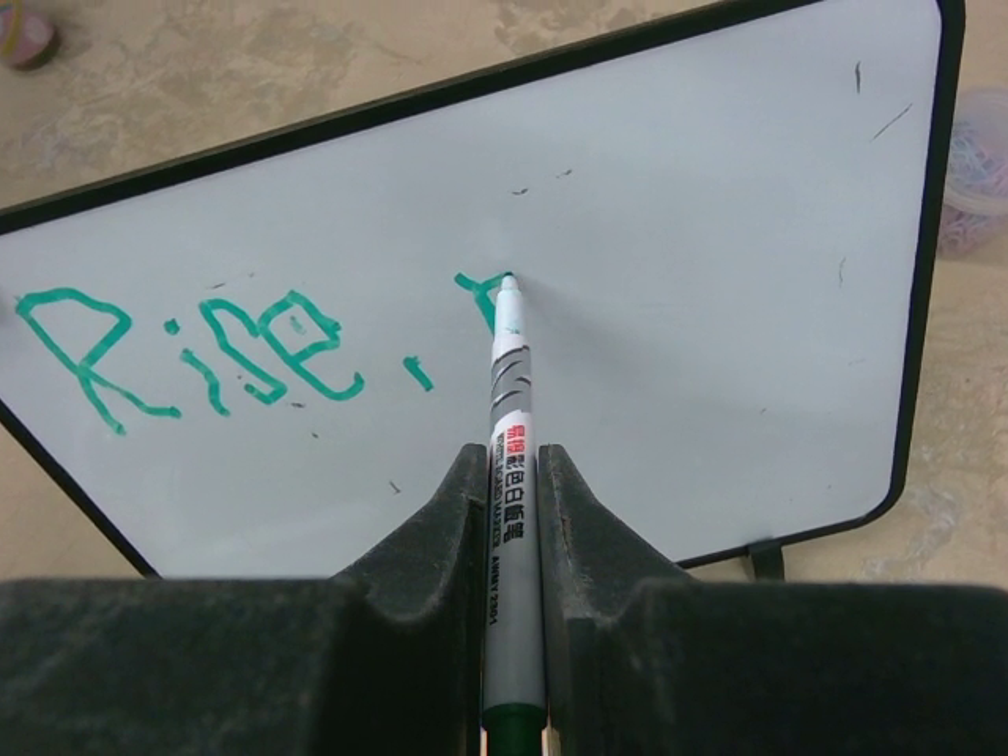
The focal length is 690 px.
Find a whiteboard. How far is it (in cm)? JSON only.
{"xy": [689, 180], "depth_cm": 18.5}
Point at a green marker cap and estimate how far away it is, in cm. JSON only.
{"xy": [512, 720], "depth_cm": 8.7}
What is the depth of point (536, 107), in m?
0.17
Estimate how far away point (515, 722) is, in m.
0.09
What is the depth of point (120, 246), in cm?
18.6
